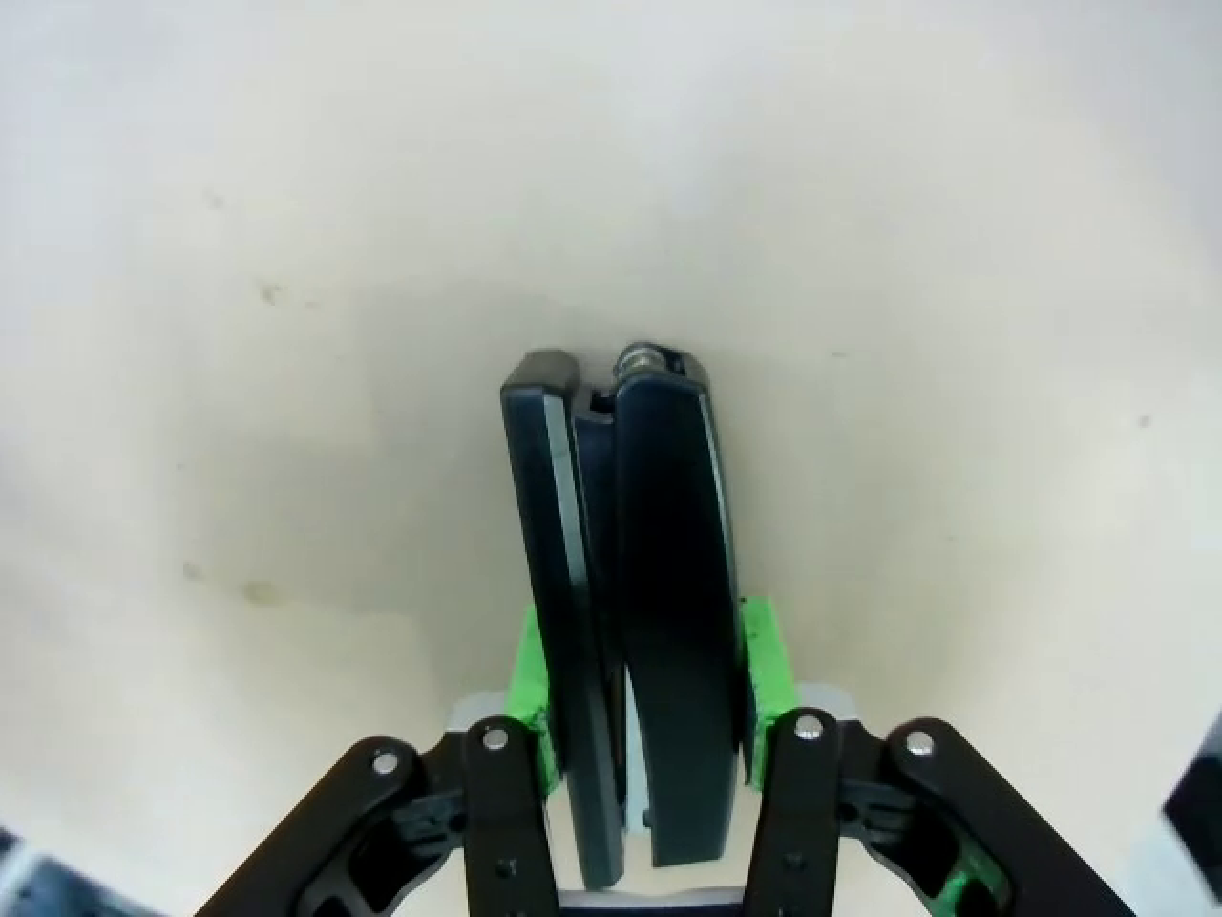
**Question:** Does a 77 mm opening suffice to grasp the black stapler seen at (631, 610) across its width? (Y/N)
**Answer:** Y

